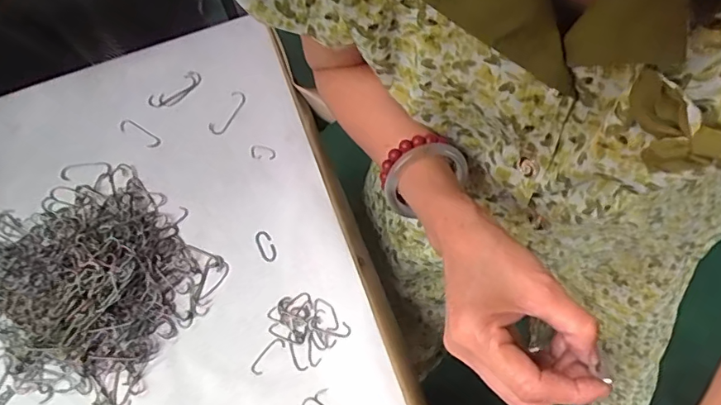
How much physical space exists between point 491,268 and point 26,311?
38.3 cm

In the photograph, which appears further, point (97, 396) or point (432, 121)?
point (97, 396)

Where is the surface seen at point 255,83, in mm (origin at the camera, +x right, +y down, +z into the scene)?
(-107, -121, 517)

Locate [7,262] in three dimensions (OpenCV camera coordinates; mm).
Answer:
(-308, 52, 443)

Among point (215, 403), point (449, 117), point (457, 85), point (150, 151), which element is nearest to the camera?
point (457, 85)

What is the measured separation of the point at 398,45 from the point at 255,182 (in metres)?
0.21

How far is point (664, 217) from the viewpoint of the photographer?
47.0 centimetres

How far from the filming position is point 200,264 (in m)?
0.45

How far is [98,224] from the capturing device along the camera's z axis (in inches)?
17.62

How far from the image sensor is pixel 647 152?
25.8 cm

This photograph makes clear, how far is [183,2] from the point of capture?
0.73 m

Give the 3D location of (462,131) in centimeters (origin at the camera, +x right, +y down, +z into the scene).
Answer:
(7.7, -5.4, 38.6)

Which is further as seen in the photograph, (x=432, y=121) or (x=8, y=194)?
(x=8, y=194)

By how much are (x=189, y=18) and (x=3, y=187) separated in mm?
377

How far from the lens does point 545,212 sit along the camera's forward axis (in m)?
0.42

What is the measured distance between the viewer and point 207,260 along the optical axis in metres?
0.45

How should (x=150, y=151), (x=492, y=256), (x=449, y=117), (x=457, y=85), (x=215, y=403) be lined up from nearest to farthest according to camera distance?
1. (x=492, y=256)
2. (x=457, y=85)
3. (x=449, y=117)
4. (x=215, y=403)
5. (x=150, y=151)

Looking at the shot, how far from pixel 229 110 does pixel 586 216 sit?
0.33 metres

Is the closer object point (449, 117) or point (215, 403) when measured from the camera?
point (449, 117)

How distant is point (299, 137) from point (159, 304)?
19.2 centimetres

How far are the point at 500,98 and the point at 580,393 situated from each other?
0.578 ft

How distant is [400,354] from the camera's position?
423mm

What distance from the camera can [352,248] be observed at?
447mm
